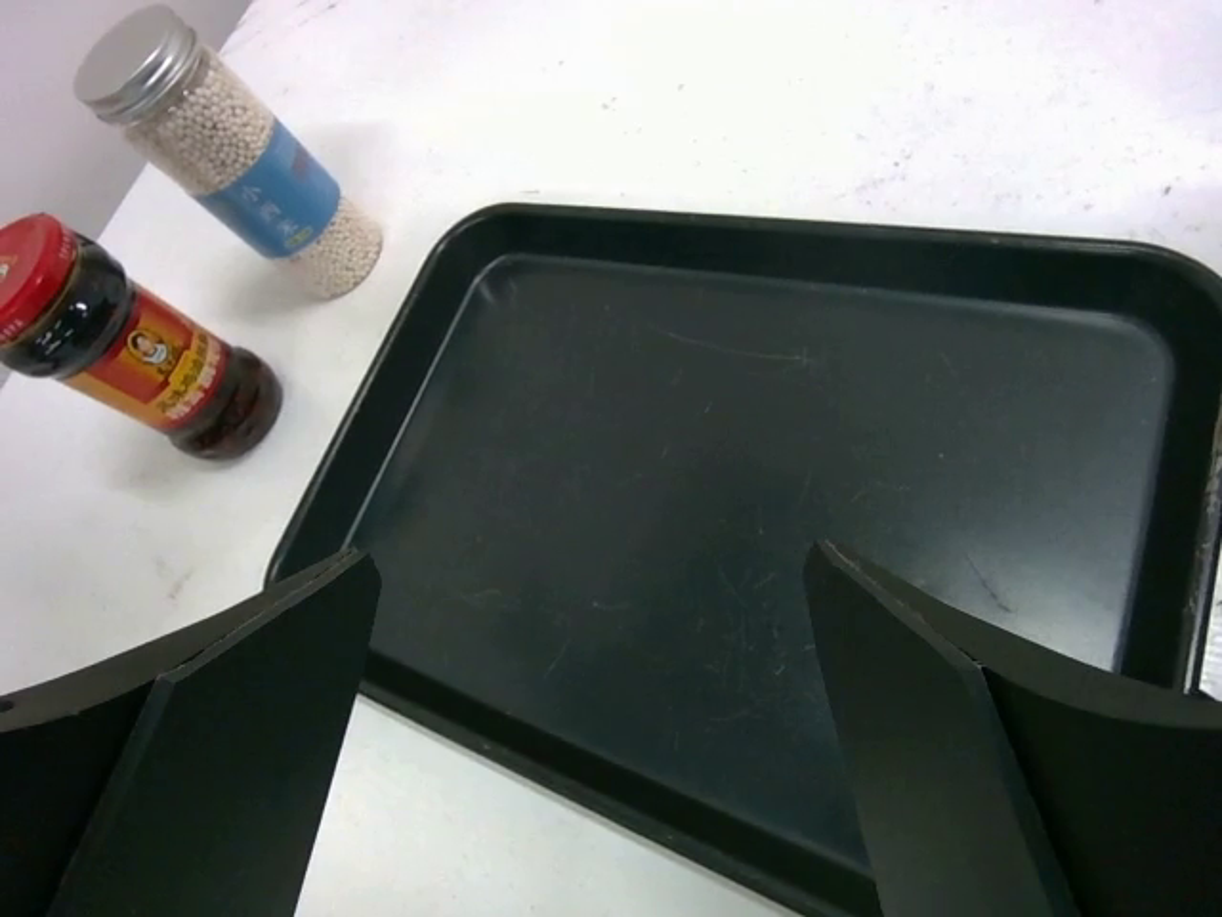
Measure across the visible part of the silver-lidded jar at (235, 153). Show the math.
Real span ≈ 5.5 cm
Opposite edges: (195, 195), (274, 115)
Span in the image = √((274 − 195)² + (195 − 115)²) = 112 px
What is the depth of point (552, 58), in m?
0.46
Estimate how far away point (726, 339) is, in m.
0.33
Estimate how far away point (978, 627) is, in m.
0.10
